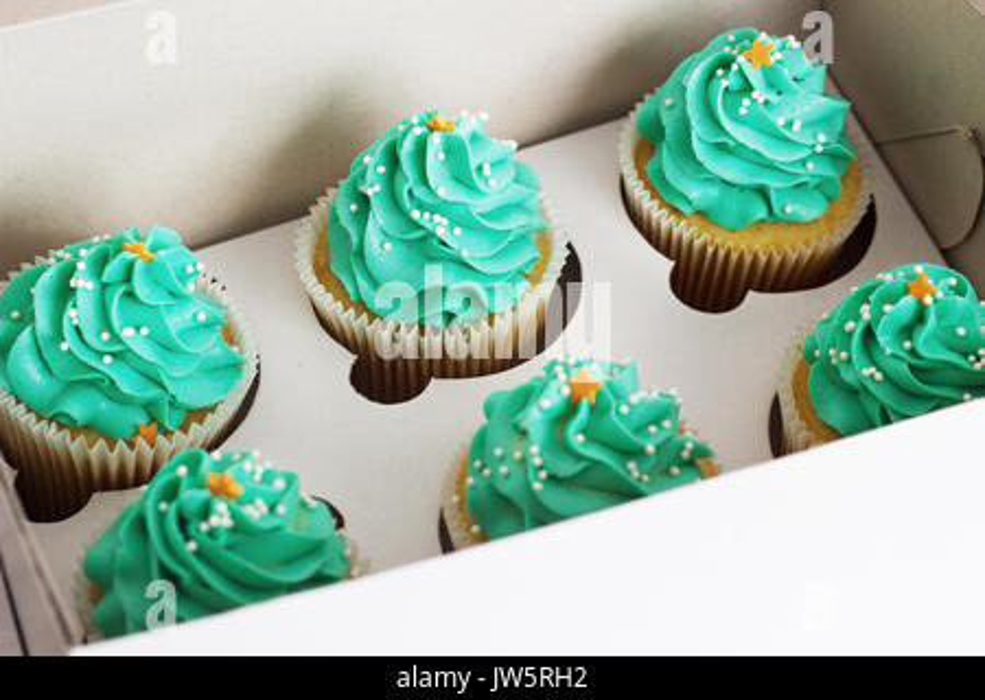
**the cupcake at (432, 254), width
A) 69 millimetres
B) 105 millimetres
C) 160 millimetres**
A

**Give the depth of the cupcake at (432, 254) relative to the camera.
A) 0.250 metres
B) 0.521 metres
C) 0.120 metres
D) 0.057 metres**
B

